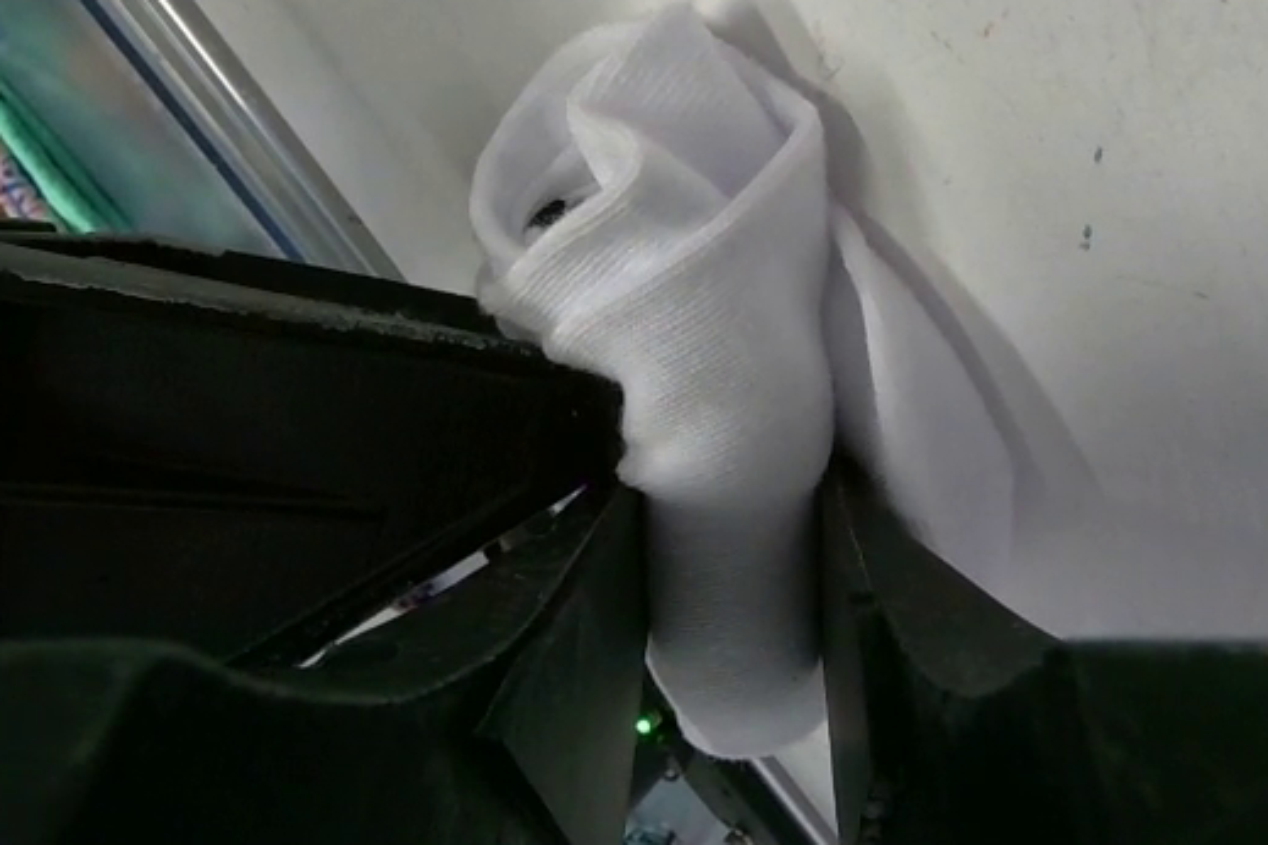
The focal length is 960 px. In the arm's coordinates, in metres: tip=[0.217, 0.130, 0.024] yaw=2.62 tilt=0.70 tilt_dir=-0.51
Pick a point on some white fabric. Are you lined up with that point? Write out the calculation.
White fabric: pixel (704, 279)
Spot straight below the gripper: (800, 404)
Error right in the image ≈ 0.002 m
Error up in the image ≈ 0.049 m
Image right, in the arm's axes = (cos(yaw), sin(yaw)) = (cos(2.62), sin(2.62)) = (-0.867, 0.498)
Image up, in the arm's axes = (-sin(yaw), cos(yaw)) = (-0.498, -0.867)
Move = error right × image right + error up × image up = 0.002 × (-0.867, 0.498) + 0.049 × (-0.498, -0.867) = (-0.026, -0.041) m
New position = tip + move = (0.217, 0.130) + (-0.026, -0.041) = (0.191, 0.089) m
Length of the move = √((-0.026)² + (-0.041)²) = 0.049 m
Lined up (within 0.02 m)? 0.049 ≥ 0.02, so no
